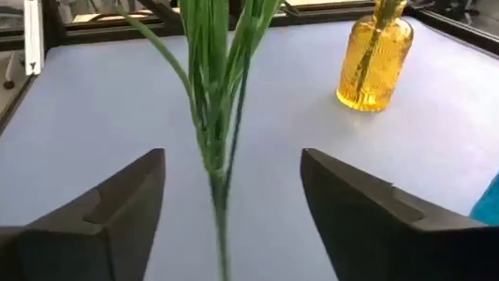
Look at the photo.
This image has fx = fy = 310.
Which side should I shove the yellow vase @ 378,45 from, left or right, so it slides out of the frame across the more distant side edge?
right
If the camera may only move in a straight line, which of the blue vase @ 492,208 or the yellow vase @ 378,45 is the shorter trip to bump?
the blue vase
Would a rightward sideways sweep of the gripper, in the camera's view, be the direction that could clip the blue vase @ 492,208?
yes
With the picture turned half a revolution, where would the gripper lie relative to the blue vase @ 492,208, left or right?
right
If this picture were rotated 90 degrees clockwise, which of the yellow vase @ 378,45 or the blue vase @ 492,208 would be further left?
the blue vase
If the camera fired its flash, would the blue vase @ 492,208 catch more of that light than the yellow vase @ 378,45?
yes
